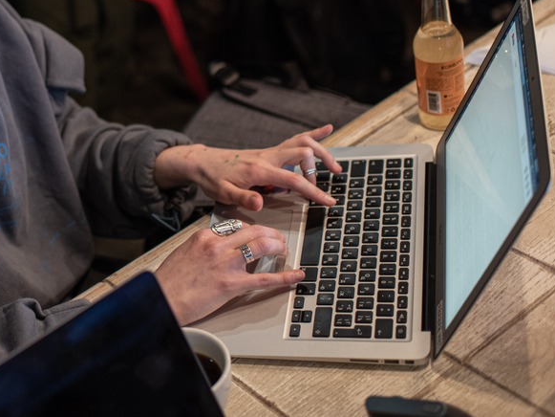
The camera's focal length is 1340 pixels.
Operator: I'd like to know the distance between the laptop keyboard near <358, 254> and the white coffee cup near <215, 355>. I need it in centimeters. Roughly is fine.
Robot: 20 cm
Operator: How far away does the laptop screen near <490, 169> sit from the point where this was shot in centimeters? Roughly is fine.
Robot: 119 cm
